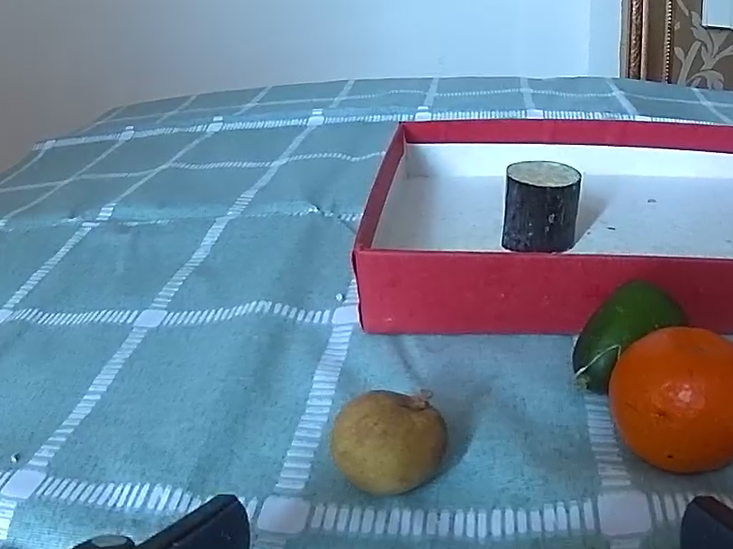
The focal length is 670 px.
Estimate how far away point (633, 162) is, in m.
0.390
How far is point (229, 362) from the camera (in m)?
0.235
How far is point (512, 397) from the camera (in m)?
0.215
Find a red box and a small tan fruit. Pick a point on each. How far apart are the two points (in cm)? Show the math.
Red box: pixel (431, 270), depth ≈ 23.0 cm
Small tan fruit: pixel (386, 441), depth ≈ 17.1 cm
Offset across the image ≈ 5.1 cm
Depth offset = 23.0 - 17.1 = 5.9 cm
Total distance = √(offset across the image² + depth offset²) = √(5.1² + 5.9²) = 7.8 cm
